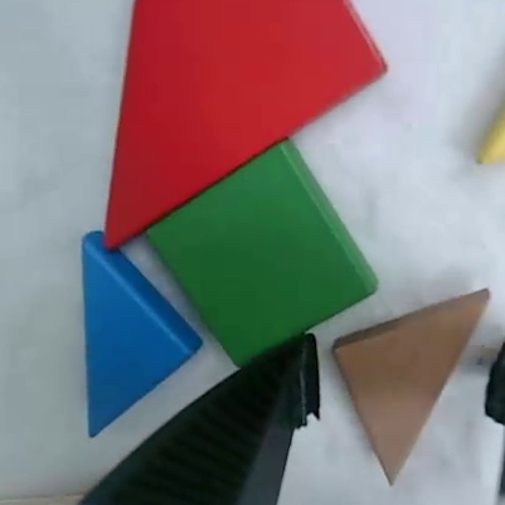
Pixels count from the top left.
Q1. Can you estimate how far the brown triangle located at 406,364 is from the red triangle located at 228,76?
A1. ~2.8 in

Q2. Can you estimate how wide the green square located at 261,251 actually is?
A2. ~1.5 in

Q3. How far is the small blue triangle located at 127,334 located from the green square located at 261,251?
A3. ~1.5 in

